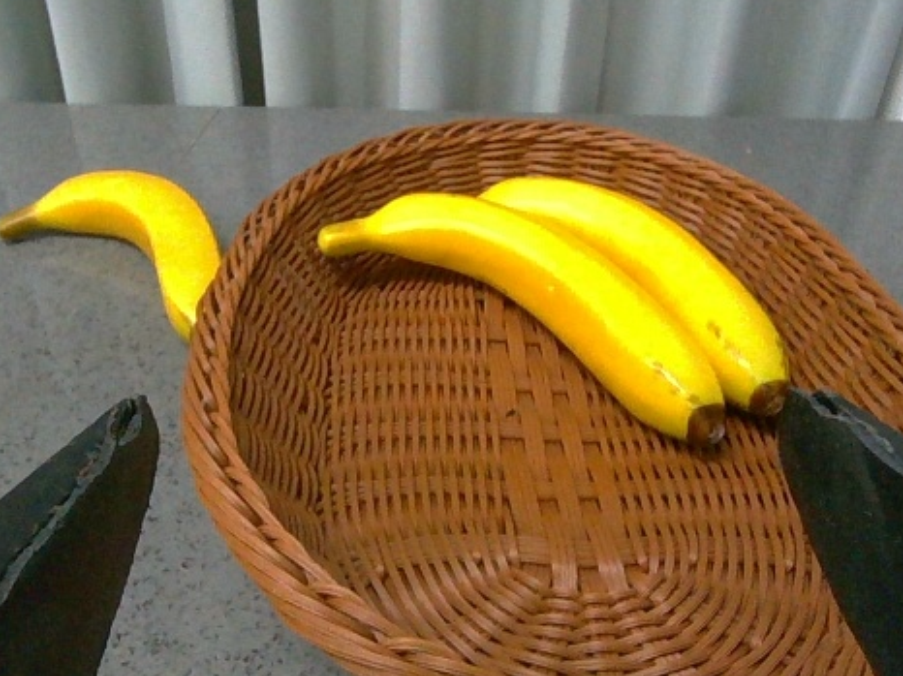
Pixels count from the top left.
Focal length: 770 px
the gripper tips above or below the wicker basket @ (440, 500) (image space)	above
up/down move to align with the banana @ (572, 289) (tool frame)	4.5 in down
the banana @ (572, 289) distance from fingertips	9.5 in
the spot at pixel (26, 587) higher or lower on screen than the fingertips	lower
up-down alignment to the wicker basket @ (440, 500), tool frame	5.7 in down
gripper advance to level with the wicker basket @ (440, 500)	4.5 in
